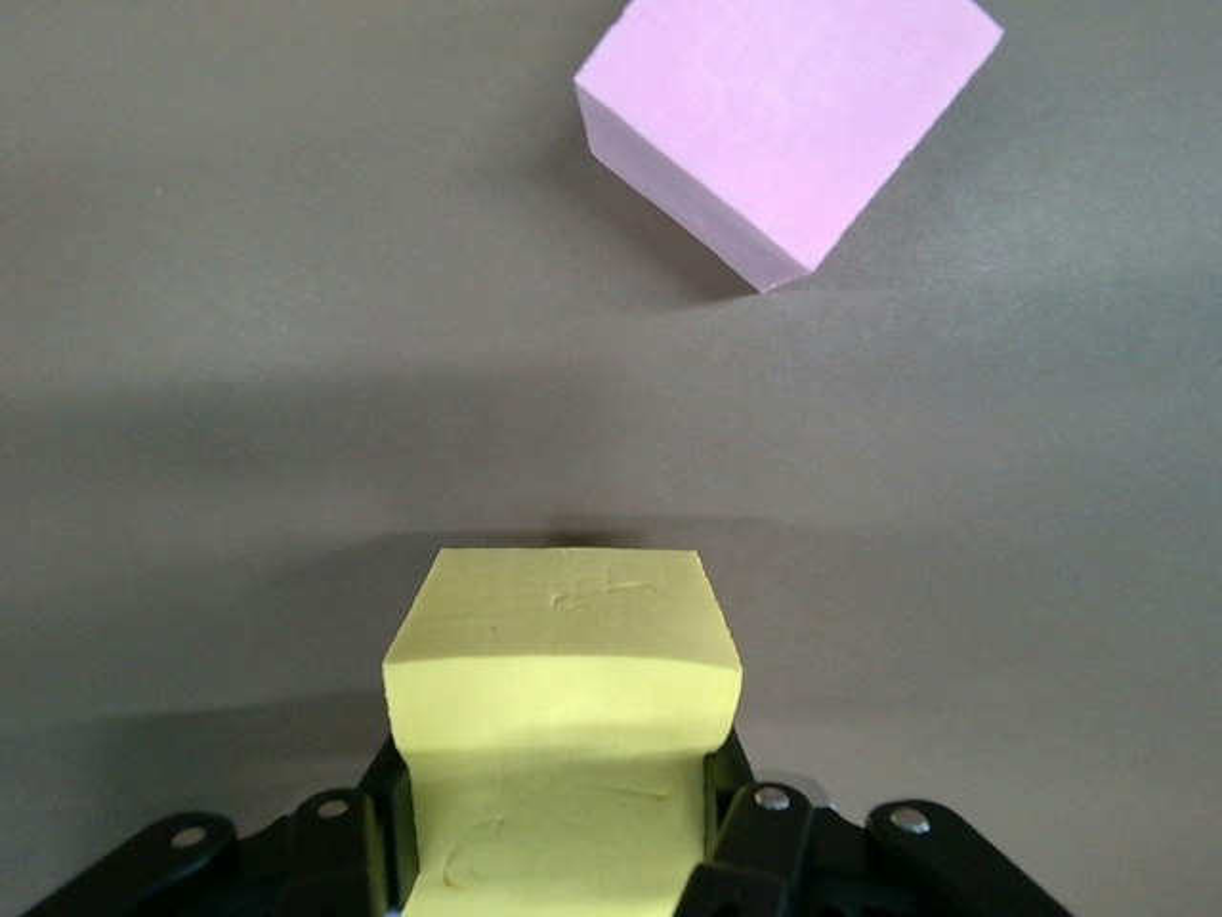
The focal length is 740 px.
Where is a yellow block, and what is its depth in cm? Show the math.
Position in the image: (566, 679)
Edges: (392, 732), (728, 732)
Size in the image = 728 - 392 = 336 px
Physical size ≈ 5.9 cm
Distance from the camera = focal length * physical size / size in the image = 740 * 5.9 / 336 = 13.0 cm
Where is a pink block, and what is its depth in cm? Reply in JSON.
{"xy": [757, 115], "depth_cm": 14.7}
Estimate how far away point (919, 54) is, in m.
0.145
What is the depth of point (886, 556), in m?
0.224
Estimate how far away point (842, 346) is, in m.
0.213
